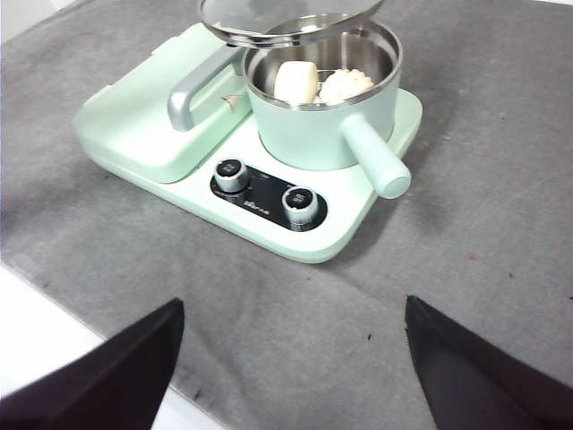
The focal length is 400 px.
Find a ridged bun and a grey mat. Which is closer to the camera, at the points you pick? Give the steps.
Ridged bun: at (347, 87), depth ≈ 40.8 cm
Grey mat: at (500, 180), depth ≈ 45.3 cm
Comparison: 40.8 < 45.3
Answer: ridged bun
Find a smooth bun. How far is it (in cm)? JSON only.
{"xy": [296, 81], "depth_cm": 41.3}
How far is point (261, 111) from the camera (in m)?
0.396
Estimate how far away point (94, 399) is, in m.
0.077
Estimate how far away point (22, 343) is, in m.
0.399
